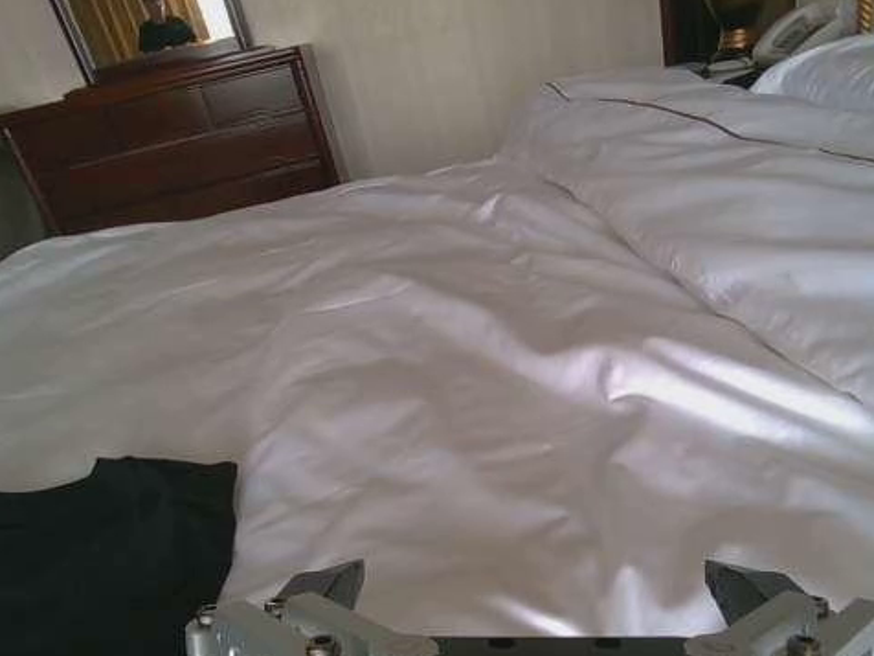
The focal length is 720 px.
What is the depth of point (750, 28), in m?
2.092
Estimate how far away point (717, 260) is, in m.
0.616
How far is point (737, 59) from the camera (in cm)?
202.8
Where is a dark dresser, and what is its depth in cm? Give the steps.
Location: (182, 142)
Endpoints: (25, 176), (320, 112)
Size in pixels = sqrt((320 - 25)**2 + (176 - 112)**2) = 302 px
Actual size ~ 114.9 cm
Distance = focal length * actual size / size in pixels = 720 * 114.9 / 302 = 273.9 cm
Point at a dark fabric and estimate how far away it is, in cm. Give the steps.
Location: (173, 32)
Endpoints: (140, 38), (192, 29)
Size in pixels = sqrt((192 - 140)**2 + (38 - 29)**2) = 53 px
Actual size ~ 21.6 cm
Distance = focal length * actual size / size in pixels = 720 * 21.6 / 53 = 293.4 cm
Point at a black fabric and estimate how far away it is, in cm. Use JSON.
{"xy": [63, 592], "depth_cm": 48.2}
